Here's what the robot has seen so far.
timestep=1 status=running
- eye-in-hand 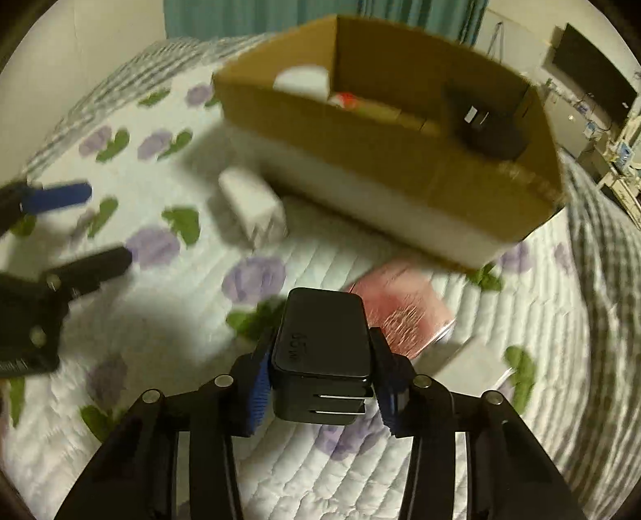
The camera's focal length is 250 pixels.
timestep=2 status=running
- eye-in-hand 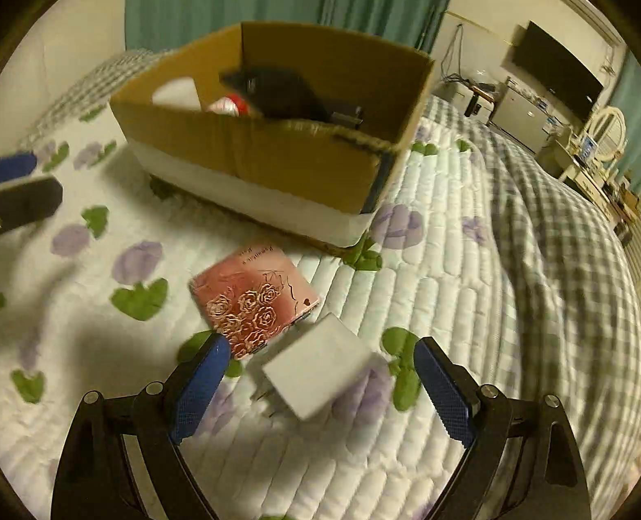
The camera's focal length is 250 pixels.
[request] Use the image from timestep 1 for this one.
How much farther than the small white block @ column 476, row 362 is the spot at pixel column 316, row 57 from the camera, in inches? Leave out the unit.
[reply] 2.9
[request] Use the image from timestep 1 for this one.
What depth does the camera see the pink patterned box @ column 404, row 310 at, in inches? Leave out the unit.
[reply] 6.3
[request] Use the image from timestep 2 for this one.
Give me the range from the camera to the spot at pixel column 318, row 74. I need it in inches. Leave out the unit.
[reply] 9.0
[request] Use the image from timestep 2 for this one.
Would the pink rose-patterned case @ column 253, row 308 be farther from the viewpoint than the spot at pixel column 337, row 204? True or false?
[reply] true
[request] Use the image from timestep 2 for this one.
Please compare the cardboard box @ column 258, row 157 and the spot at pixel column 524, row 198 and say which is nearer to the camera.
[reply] cardboard box @ column 258, row 157
